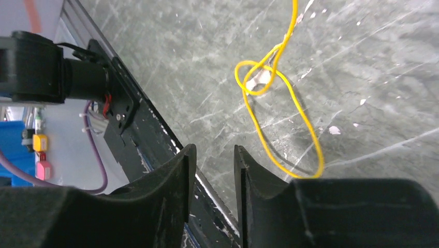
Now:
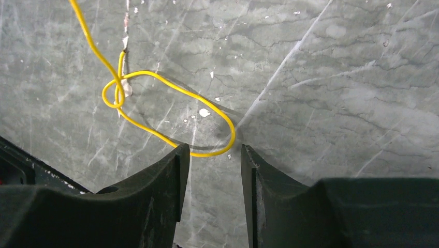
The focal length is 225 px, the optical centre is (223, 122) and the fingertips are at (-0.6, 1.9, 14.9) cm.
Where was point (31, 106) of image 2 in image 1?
[165, 53]
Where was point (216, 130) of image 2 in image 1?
[337, 151]
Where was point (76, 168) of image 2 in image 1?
[178, 119]
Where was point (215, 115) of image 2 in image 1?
[345, 137]
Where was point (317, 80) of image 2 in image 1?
out of view
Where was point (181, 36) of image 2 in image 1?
[348, 56]
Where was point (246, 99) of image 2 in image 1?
[387, 138]
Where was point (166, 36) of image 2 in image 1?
[333, 50]
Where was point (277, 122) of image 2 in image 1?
[410, 172]
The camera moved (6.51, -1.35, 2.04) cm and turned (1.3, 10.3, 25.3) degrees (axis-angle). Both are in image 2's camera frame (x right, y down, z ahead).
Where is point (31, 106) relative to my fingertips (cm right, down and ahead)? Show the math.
In image 1: (165, 53)
Lens distortion: small
With the camera's turn undone = (165, 53) rotated by (-1.3, -10.3, -25.3) degrees = (96, 96)
Disparity in x = 96 - 31 = 65 px
Pixels from centre = 96 - 223 = -127 px
Depth = (focal length · move right - pixels from centre · move ahead) / disparity = (225 · 6.51 - (-127) · 2.04) / 65 = (1464.75 - (-259.08)) / 65 = 1723.83 / 65 = 26.5 cm
Right of the camera ≈ -22.9 cm
Down from the camera ≈ -2.0 cm
Offset = (right, down, depth) - fingertips = (-22.9, -2.0, 26.5) - (-0.6, 1.9, 14.9) = (-22.3, -3.9, 11.6) cm
Is that point where the fingertips would close? no
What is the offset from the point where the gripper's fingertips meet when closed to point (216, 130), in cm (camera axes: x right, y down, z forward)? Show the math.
In image 1: (337, 151)
Lens distortion: small
With the camera's turn undone = (337, 151) rotated by (-1.3, -10.3, -25.3) degrees = (293, 114)
Disparity in x = 293 - 216 = 77 px
Pixels from centre = 293 - 223 = 70 px
Depth = (focal length · move right - pixels from centre · move ahead) / disparity = (225 · 6.51 - 70 · 2.04) / 77 = (1464.75 - 142.8) / 77 = 1321.95 / 77 = 17.2 cm
Right of the camera = (x - centre x) · depth / focal length = (216 - 223) · 17.2 / 225 = -0.5 cm
Down from the camera = (y - centre y) · depth / focal length = (130 - 122) · 17.2 / 225 = 0.6 cm
Offset = (right, down, depth) - fingertips = (-0.5, 0.6, 17.2) - (-0.6, 1.9, 14.9) = (0.1, -1.3, 2.3) cm
Is that point where the fingertips would close? no
